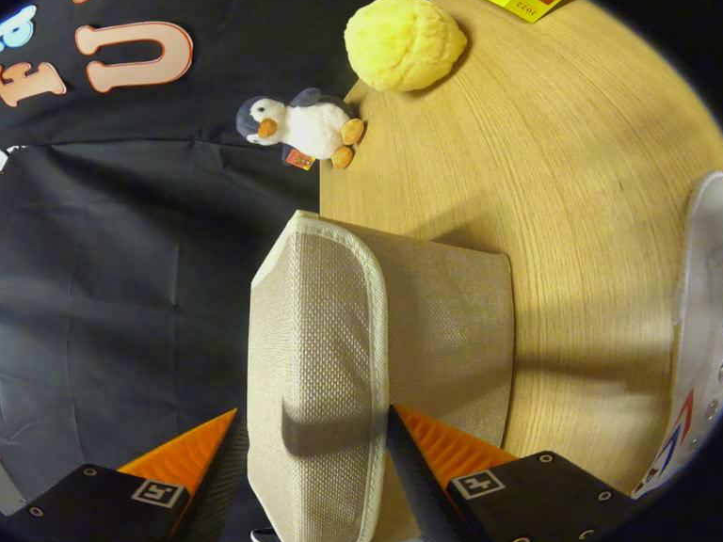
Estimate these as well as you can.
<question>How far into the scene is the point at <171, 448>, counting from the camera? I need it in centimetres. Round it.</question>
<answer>8</answer>
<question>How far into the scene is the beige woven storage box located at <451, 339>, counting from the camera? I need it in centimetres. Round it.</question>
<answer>18</answer>
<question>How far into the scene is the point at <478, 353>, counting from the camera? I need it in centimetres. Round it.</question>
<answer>20</answer>
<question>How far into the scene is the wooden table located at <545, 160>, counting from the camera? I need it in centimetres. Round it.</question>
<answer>21</answer>
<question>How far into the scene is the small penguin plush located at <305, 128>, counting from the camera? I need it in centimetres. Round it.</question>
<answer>48</answer>
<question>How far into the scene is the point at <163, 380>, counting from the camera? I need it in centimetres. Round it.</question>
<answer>73</answer>
